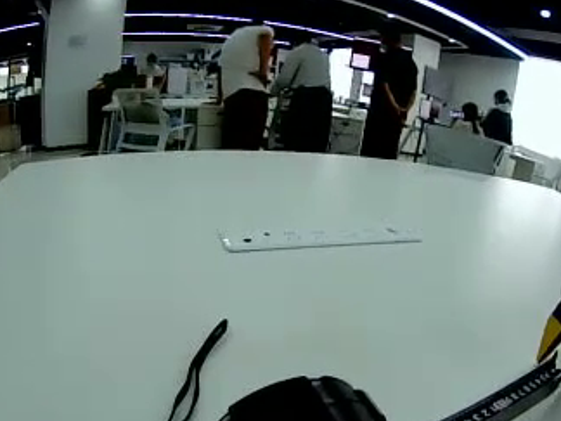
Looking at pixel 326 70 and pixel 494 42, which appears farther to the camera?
pixel 494 42

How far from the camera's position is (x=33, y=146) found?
4.561 m

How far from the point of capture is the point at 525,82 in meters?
5.108

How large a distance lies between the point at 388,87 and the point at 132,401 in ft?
10.255

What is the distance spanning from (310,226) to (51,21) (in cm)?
562.8

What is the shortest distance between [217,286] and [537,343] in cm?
34.4

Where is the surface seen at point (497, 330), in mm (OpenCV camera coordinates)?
(228, 117, 318)

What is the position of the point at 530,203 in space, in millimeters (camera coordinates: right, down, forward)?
(827, -59, 1016)

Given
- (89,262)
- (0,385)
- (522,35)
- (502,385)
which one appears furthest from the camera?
(522,35)

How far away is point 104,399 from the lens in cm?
19.7

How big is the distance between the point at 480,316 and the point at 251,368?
257 millimetres

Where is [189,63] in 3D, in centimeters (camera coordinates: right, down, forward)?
(-154.0, -256.0, 578.8)

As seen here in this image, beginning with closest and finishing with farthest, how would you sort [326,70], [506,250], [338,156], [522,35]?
[506,250] → [338,156] → [326,70] → [522,35]

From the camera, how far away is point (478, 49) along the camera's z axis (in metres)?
5.718

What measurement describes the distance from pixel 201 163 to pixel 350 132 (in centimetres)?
275.7

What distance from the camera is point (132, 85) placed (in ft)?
9.933

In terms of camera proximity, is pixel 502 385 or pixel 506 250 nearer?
pixel 502 385

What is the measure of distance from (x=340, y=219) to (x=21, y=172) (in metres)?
0.729

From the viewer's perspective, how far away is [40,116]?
445.6 centimetres

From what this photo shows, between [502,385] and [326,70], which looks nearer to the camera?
[502,385]

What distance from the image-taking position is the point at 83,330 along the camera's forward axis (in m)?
0.260

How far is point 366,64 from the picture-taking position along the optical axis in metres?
3.512

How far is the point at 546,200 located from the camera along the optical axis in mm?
1166
